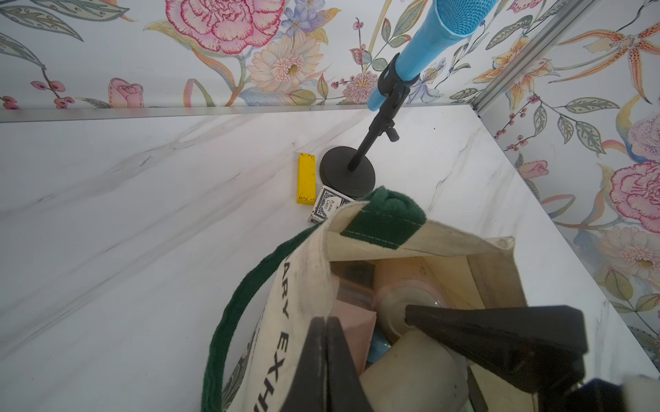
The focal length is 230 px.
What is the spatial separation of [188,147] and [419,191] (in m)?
0.437

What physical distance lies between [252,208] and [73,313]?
22.0 centimetres

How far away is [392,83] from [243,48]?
0.249m

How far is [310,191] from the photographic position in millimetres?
390

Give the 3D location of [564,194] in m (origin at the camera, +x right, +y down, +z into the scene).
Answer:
(0.631, -0.015, 0.614)

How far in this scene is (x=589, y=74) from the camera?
540mm

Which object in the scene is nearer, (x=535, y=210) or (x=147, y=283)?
(x=147, y=283)

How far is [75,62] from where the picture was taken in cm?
31.9

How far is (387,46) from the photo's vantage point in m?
0.465

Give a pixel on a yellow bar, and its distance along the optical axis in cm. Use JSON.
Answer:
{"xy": [306, 178], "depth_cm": 39.9}

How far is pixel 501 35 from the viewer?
0.550m

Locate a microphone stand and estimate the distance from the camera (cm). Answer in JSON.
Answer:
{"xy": [348, 170], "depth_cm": 42.8}

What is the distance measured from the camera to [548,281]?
1.597 ft

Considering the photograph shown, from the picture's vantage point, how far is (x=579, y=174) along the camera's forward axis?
0.582 m

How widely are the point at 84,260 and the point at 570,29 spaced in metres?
1.026

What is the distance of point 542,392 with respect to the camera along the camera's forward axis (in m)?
0.110

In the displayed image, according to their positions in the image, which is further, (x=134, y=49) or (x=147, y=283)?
(x=134, y=49)

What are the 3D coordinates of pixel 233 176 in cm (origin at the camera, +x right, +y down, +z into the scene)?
(-15.1, -3.7, 37.6)

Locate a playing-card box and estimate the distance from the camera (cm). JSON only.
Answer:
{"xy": [327, 204], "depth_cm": 38.2}

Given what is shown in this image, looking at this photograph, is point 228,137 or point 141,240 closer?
point 141,240
